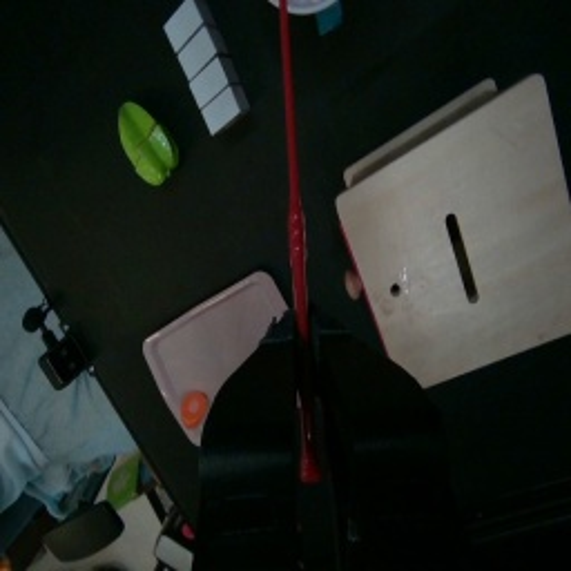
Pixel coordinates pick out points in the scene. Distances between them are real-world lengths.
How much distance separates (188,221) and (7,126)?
25.6 cm

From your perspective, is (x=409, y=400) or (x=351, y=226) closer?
(x=409, y=400)

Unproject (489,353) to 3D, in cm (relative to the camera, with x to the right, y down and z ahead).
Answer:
(16.6, 4.3, 28.6)

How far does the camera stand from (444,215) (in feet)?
0.861

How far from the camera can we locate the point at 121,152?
421 mm

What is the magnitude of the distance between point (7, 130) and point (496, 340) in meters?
0.584

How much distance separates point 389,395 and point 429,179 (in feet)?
0.685

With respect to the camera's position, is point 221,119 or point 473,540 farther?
point 473,540

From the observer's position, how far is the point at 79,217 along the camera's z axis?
462 millimetres

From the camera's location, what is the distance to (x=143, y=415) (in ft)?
1.789

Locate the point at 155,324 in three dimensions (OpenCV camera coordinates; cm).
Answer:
(-18.4, 4.2, 48.7)

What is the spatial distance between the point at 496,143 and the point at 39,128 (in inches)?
19.80

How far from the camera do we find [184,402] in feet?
1.611

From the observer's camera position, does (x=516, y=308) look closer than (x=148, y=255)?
Yes

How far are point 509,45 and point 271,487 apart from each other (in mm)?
370

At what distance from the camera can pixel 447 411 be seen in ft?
1.411

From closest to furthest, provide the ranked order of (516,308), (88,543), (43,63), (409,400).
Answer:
1. (409,400)
2. (516,308)
3. (43,63)
4. (88,543)

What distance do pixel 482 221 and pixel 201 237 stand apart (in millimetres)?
305

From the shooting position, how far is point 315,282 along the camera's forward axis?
0.417 meters

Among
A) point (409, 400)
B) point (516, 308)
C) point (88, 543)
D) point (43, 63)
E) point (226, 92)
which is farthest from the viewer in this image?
point (88, 543)

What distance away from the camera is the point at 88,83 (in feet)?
1.328

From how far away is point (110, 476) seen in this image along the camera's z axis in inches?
53.79

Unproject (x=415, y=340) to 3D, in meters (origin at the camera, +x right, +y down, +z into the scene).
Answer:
(0.109, 0.036, 0.297)
